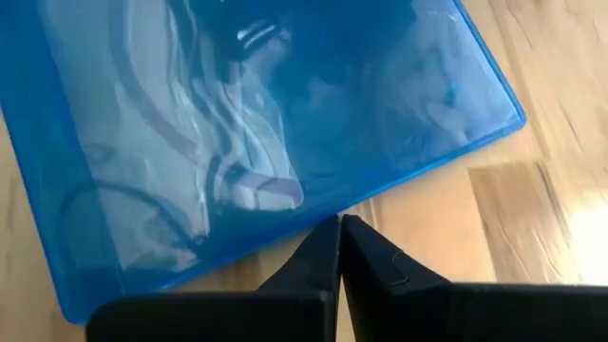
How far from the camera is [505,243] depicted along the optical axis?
113 millimetres

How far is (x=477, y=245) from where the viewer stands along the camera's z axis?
0.112 metres

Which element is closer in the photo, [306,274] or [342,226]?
[306,274]

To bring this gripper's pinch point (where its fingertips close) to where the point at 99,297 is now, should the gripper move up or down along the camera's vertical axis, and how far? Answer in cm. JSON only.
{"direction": "down", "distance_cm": 2.6}

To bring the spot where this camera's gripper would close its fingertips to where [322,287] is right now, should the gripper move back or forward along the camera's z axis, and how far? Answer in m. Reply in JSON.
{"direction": "back", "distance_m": 0.051}

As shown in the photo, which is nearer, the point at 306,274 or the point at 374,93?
the point at 306,274

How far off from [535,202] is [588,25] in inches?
3.78

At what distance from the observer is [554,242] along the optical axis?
0.115m

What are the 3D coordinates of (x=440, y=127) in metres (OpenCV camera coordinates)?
(0.055, -0.018, 0.125)

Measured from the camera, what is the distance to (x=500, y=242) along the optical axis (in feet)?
0.370

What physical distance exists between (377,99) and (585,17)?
11.3cm

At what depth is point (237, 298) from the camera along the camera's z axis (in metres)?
0.034

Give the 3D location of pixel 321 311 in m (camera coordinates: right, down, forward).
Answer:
(0.002, 0.015, 0.034)

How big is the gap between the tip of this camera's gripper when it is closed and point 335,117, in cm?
4.5

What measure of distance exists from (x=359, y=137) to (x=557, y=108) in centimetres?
8.7

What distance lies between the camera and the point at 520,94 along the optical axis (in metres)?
0.130

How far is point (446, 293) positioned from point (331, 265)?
1.27 inches

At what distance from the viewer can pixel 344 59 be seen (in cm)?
13.1

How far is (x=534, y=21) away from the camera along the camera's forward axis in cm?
14.1

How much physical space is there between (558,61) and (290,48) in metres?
0.120

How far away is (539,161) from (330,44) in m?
0.098

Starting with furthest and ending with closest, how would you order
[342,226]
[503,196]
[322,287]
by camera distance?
[503,196] > [342,226] > [322,287]

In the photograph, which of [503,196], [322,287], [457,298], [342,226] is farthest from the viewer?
[503,196]

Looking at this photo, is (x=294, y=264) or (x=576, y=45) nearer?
(x=294, y=264)

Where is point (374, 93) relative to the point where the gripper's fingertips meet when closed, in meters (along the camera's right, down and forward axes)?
(0.018, -0.052, 0.020)

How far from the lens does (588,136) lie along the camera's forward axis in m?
0.128

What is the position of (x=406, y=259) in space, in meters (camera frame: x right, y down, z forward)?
(0.023, 0.020, 0.069)
